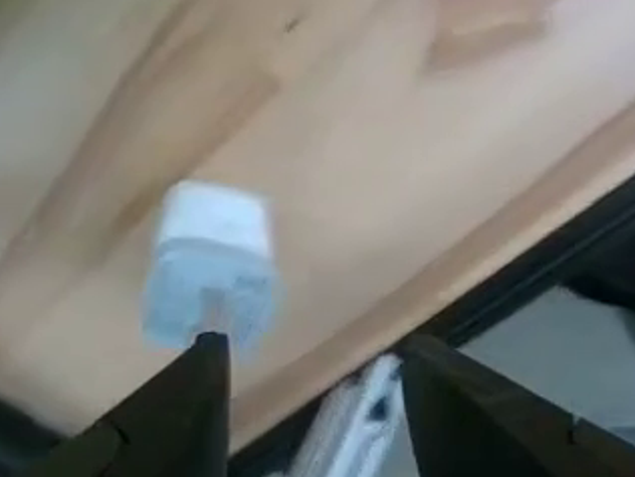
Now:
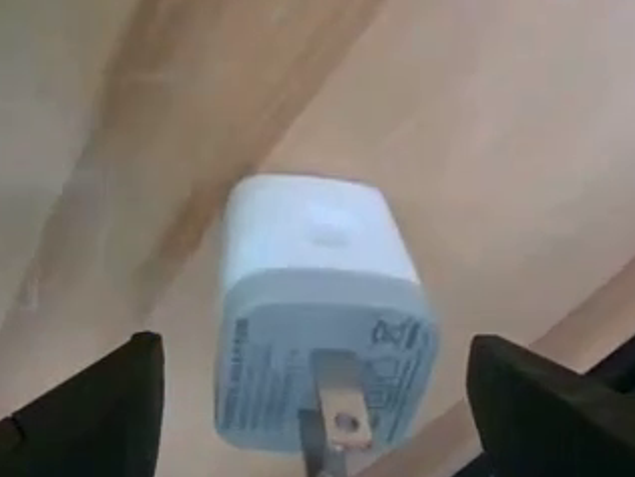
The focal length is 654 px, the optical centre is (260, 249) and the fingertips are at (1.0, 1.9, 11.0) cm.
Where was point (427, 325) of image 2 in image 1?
[270, 282]
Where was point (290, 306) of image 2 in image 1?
[197, 258]
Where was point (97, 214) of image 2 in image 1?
[79, 190]
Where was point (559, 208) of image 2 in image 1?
[372, 231]
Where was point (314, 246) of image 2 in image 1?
[215, 228]
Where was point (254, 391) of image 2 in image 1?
[168, 307]
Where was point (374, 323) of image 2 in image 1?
[239, 275]
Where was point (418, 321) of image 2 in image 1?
[265, 278]
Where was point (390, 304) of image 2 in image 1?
[254, 269]
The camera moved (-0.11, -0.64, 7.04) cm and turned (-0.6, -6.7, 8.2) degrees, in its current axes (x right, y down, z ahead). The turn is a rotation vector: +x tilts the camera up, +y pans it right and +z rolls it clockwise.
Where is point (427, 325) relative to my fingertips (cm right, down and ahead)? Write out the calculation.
In image 1: (270, 282)
Lens distortion: small
Corrected for the turn = (270, 282) rotated by (0.6, 6.7, -8.2) degrees = (351, 268)
Parallax in x = 351 - 427 = -76 px
Pixels from centre = 351 - 260 = 91 px
Depth = (focal length · move right - pixels from centre · move ahead) / parallax = (654 · (-0.11) - 91 · 7.04) / (-76) = (-71.94 - 640.64) / (-76) = -712.58 / (-76) = 9.4 cm
Right of the camera = (x - centre x) · depth / focal length = (427 - 260) · 9.4 / 654 = 2.4 cm
Down from the camera = (y - centre y) · depth / focal length = (325 - 249) · 9.4 / 654 = 1.1 cm
Offset = (right, down, depth) - fingertips = (2.4, 1.1, 9.4) - (1.0, 1.9, 11.0) = (1.4, -0.8, -1.6) cm
Would closing now pinch that exact spot? maybe
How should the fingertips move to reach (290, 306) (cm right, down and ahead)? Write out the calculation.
In image 1: (197, 258)
Lens distortion: small
Corrected for the turn = (197, 258) rotated by (0.6, 6.7, -8.2) degrees = (275, 255)
Parallax in y = 255 - 306 = -51 px
Pixels from centre = 255 - 249 = 6 px
Depth = (focal length · move down - pixels from centre · move ahead) / parallax = (654 · (-0.64) - 6 · 7.04) / (-51) = (-418.56 - 42.24) / (-51) = -460.8 / (-51) = 9.0 cm
Right of the camera = (x - centre x) · depth / focal length = (290 - 260) · 9.0 / 654 = 0.4 cm
Down from the camera = (y - centre y) · depth / focal length = (306 - 249) · 9.0 / 654 = 0.8 cm
Offset = (right, down, depth) - fingertips = (0.4, 0.8, 9.0) - (1.0, 1.9, 11.0) = (-0.6, -1.1, -2.0) cm
Would closing now pinch that exact spot? maybe
